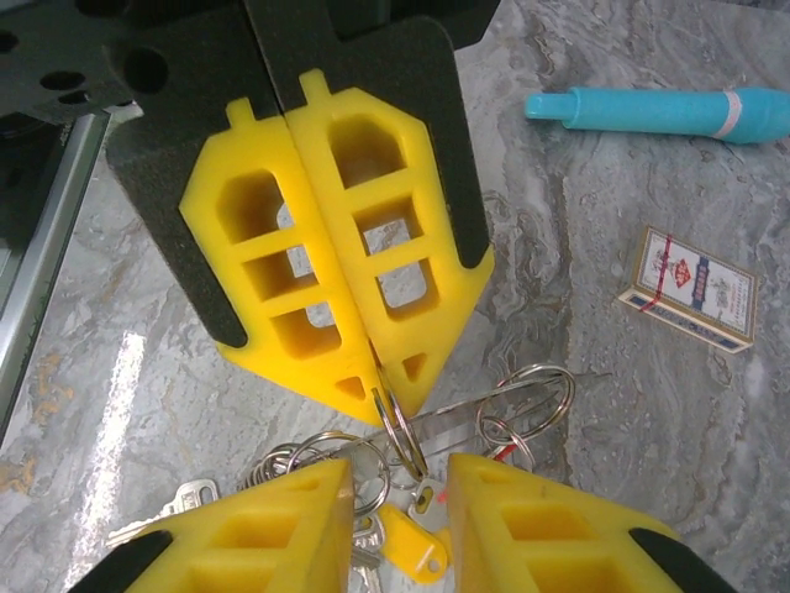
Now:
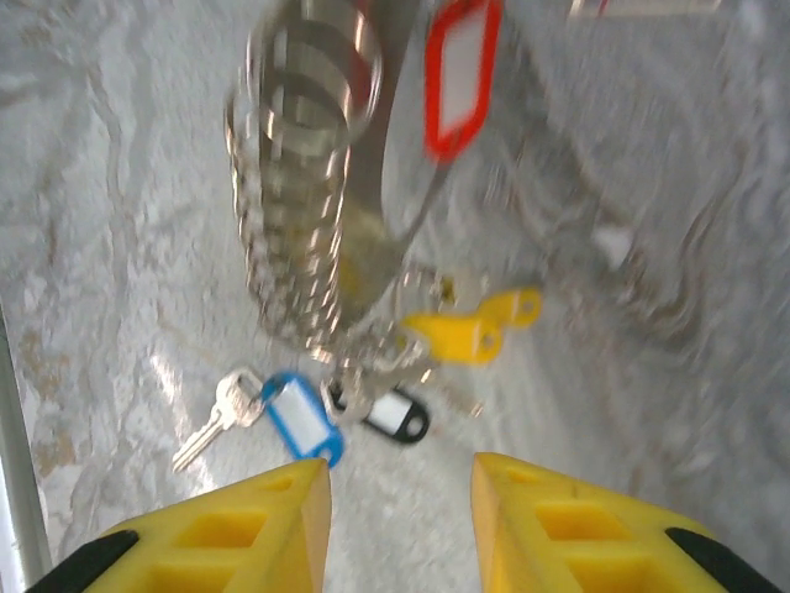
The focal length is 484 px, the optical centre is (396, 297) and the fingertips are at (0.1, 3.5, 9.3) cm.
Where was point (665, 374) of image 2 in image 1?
out of view
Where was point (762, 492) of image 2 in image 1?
out of view
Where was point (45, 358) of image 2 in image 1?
[54, 383]
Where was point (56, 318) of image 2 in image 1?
[82, 352]
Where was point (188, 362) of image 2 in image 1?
[168, 449]
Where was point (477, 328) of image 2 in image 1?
[430, 548]
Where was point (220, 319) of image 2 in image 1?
[214, 424]
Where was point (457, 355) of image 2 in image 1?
[402, 563]
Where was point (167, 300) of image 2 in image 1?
[179, 384]
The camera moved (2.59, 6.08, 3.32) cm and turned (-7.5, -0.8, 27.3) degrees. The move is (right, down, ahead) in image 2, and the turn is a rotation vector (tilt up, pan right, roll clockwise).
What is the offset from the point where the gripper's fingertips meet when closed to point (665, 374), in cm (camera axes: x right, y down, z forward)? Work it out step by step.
Same point in image 1: out of view, so can't triangulate
Estimated depth ≈ 21.6 cm
Right of the camera ≈ 12.2 cm
Down from the camera ≈ 3.5 cm
From the fingertips = (right, down, depth) - fingertips = (12.2, 3.5, 21.6) - (0.1, 3.5, 9.3) = (12.1, 0.0, 12.3) cm
Would the fingertips close on that exact spot? no
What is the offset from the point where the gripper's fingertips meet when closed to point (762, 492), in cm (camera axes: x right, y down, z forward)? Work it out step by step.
Same point in image 1: out of view, so can't triangulate
Estimated depth ≈ 19.8 cm
Right of the camera ≈ 15.2 cm
Down from the camera ≈ 8.1 cm
From the fingertips = (right, down, depth) - fingertips = (15.2, 8.1, 19.8) - (0.1, 3.5, 9.3) = (15.1, 4.6, 10.5) cm
Would the fingertips close on that exact spot? no
